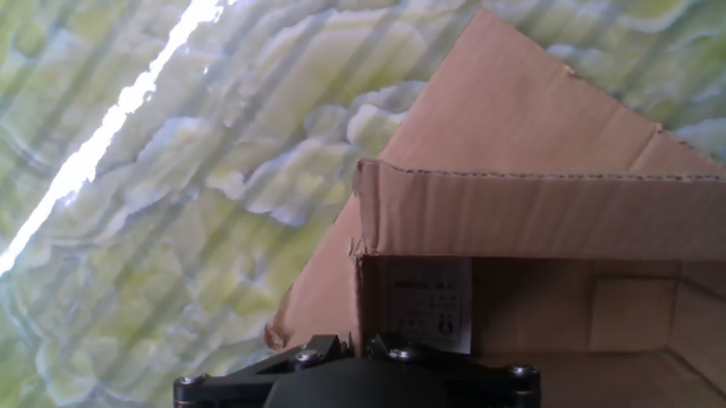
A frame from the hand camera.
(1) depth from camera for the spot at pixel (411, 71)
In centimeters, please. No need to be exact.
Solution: The depth is 37 cm.
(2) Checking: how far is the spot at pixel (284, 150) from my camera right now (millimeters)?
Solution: It's roughly 384 mm from the lens.
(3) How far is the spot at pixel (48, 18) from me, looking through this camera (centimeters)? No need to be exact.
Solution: Its depth is about 39 cm.
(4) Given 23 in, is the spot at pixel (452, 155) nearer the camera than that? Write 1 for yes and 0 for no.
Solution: 1
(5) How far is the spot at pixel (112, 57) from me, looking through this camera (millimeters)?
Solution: About 391 mm from the camera.
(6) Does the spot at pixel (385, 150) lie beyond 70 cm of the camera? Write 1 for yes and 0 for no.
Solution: 0
